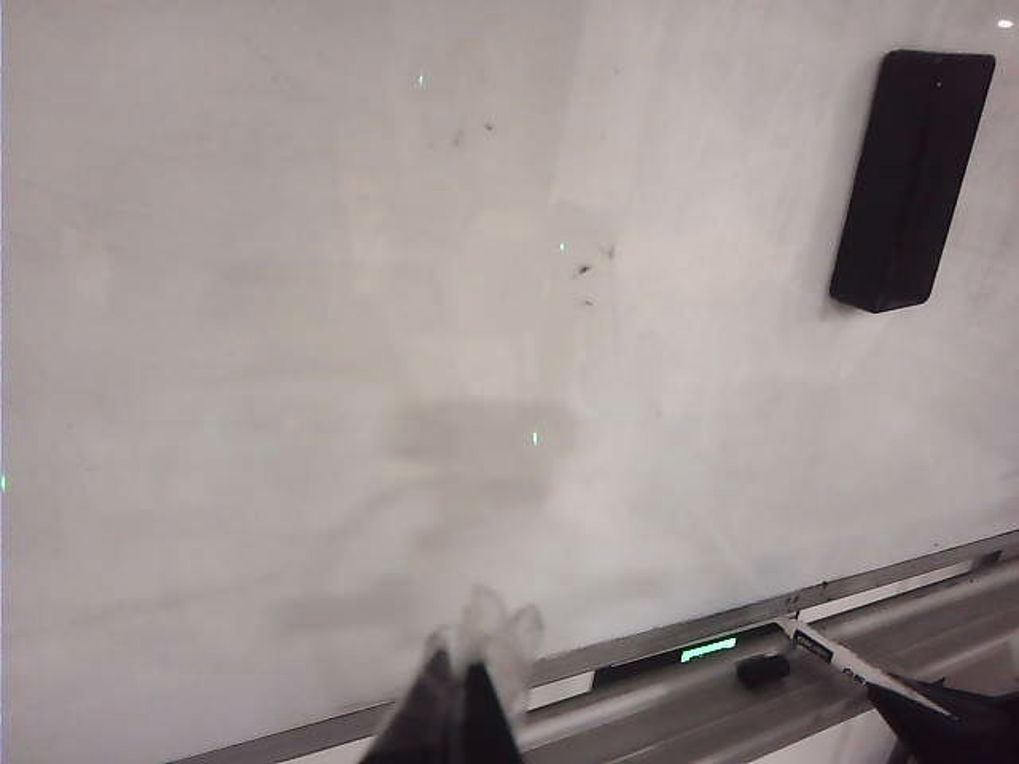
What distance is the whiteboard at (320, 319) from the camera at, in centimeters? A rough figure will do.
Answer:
Close to 26 centimeters.
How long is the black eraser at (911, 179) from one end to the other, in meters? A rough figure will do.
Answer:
close to 0.12 meters
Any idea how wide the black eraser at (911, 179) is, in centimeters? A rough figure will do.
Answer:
Just about 5 centimeters.
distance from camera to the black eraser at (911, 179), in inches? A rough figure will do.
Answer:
Depth: 14 inches.
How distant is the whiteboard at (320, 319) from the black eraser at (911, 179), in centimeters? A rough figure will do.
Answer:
Around 28 centimeters.
